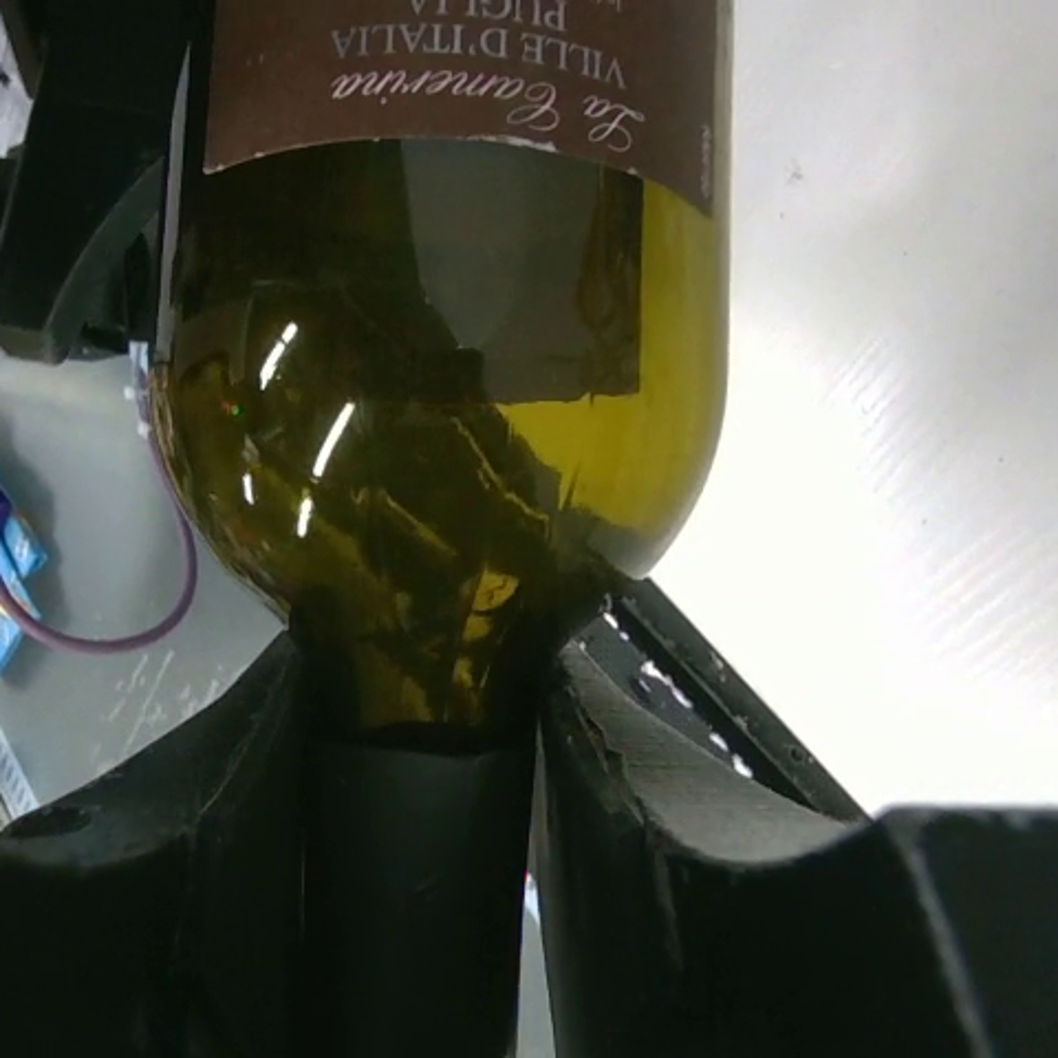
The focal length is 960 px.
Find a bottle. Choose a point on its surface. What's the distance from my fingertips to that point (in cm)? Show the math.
Where the fingertips would meet: pixel (425, 640), depth: about 15.0 cm
Bottle: pixel (437, 358), depth: about 9.7 cm
Forward = object depth - fingertip depth = 9.7 - 15.0 = -5.3 cm
Right of the fingertips: about 0.2 cm
Down from the fingertips: about -3.4 cm
Straight-line distance = sqrt(forward^2 + right^2 + down^2) = sqrt((-5.3)^2 + 0.2^2 + (-3.4)^2) = 6.3 cm
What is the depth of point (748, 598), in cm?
34.7
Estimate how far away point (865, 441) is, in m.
0.32
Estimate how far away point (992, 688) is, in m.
0.30
